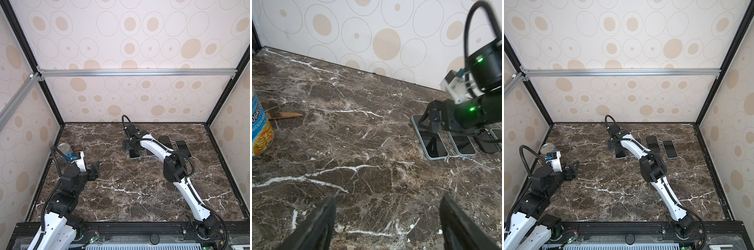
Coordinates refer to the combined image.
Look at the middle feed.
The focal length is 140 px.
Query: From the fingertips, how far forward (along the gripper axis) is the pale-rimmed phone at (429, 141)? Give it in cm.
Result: 29.3cm
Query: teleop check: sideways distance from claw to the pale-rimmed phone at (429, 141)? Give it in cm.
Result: right by 13.4cm
